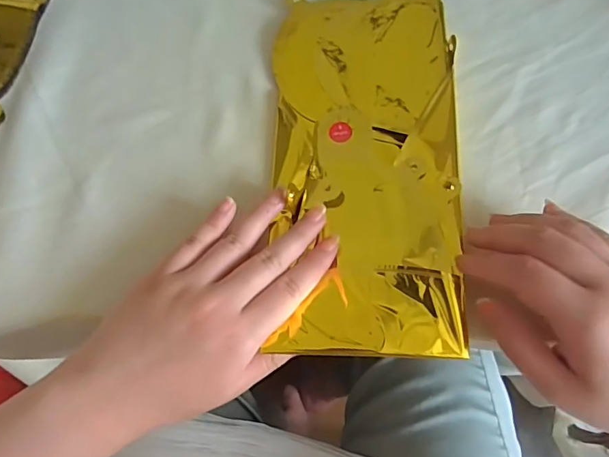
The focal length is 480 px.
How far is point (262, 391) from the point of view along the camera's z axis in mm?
928

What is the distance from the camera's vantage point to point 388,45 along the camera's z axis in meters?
0.350

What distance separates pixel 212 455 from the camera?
0.456 m

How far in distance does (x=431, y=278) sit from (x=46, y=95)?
0.952 feet

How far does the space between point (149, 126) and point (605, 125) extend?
1.039 ft

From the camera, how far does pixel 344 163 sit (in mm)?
316

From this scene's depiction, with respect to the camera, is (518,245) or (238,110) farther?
(238,110)

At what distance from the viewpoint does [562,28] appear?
1.149 ft

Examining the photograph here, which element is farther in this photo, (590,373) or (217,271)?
(217,271)

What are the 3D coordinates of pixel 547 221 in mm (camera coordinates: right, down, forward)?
(134, -4, 253)

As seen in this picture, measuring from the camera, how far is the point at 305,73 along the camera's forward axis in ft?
1.132

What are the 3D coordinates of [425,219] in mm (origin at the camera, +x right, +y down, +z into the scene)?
(78, -6, 298)

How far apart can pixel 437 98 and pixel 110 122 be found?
0.222 meters

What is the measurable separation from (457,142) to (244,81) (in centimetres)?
15.6

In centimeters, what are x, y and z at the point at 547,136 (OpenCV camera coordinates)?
(16.9, -6.4, 32.2)

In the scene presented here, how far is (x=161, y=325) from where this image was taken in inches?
10.22

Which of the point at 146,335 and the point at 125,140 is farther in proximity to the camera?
the point at 125,140

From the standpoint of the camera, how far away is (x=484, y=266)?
0.255 m

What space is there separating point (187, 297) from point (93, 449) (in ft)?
0.320

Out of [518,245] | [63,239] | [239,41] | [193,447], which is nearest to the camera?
[518,245]

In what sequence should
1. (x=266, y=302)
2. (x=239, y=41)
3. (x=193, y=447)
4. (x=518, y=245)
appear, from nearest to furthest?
(x=518, y=245)
(x=266, y=302)
(x=239, y=41)
(x=193, y=447)

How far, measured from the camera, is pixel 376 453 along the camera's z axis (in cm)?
45.5

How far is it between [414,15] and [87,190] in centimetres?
25.9
